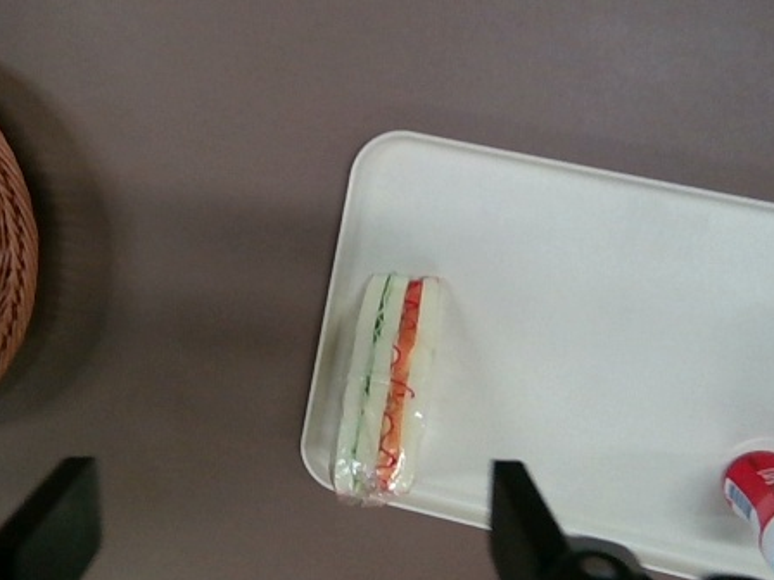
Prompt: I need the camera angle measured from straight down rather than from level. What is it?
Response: 15 deg

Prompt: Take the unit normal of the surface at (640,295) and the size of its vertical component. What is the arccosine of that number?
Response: 1 deg

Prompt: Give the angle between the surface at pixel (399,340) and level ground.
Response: 27 deg

